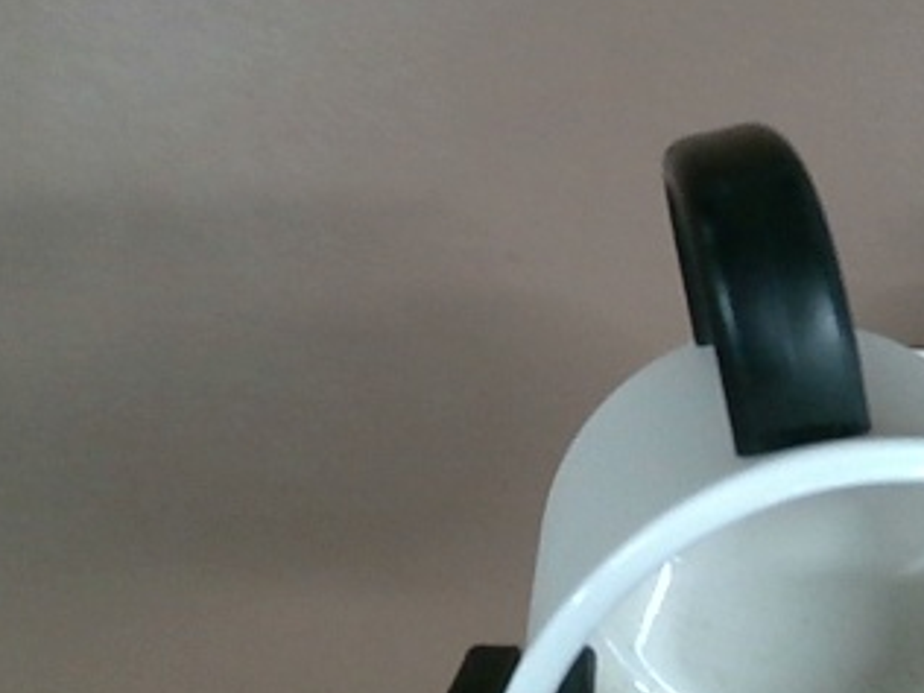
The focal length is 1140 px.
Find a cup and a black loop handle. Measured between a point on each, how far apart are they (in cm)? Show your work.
Cup: pixel (846, 600), depth ~ 20.6 cm
Black loop handle: pixel (767, 296), depth ~ 12.9 cm
Offset across the image ~ 6.0 cm
Depth offset = 20.6 - 12.9 = 7.7 cm
Distance = sqrt(offset across the image**2 + depth offset**2) = sqrt(6.0**2 + 7.7**2) = 9.8 cm
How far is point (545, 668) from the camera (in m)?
0.13
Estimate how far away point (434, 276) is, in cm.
39.9
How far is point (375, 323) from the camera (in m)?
0.40
